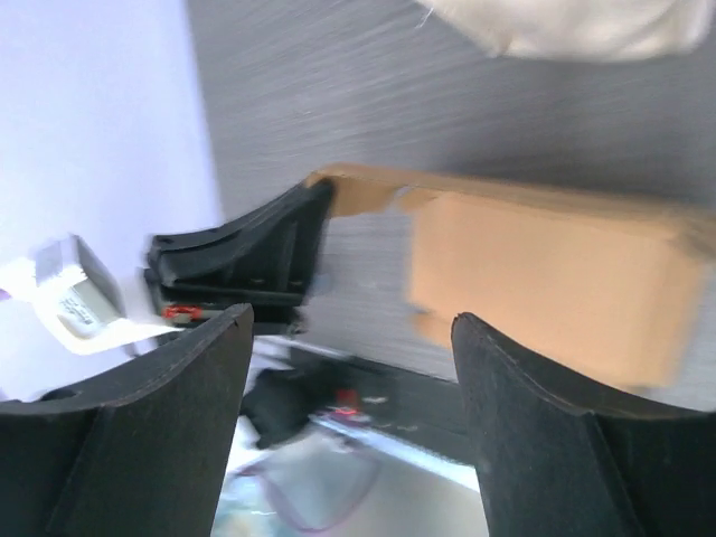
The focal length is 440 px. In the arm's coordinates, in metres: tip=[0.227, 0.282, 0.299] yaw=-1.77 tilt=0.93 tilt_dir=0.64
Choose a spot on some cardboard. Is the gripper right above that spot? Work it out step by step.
Cardboard: pixel (590, 279)
Where the gripper would land: (613, 214)
Gap right in the picture ≈ -0.009 m
Gap up in the picture ≈ -0.056 m
Picture right, in the arm's axes = (cos(yaw), sin(yaw)) = (cos(-1.77), sin(-1.77)) = (-0.198, -0.980)
Picture up, in the arm's axes = (-sin(yaw), cos(yaw)) = (0.980, -0.198)
Move = gap right · picture right + gap up · picture up = -0.009 · (-0.198, -0.980) + (-0.056) · (0.980, -0.198) = (-0.053, 0.020) m
Target = tip + move = (0.227, 0.282) + (-0.053, 0.020) = (0.174, 0.302) m
Distance to move = √((-0.053)² + 0.020²) = 0.057 m
Lined up (within 0.02 m)? 0.057 ≥ 0.02, so no
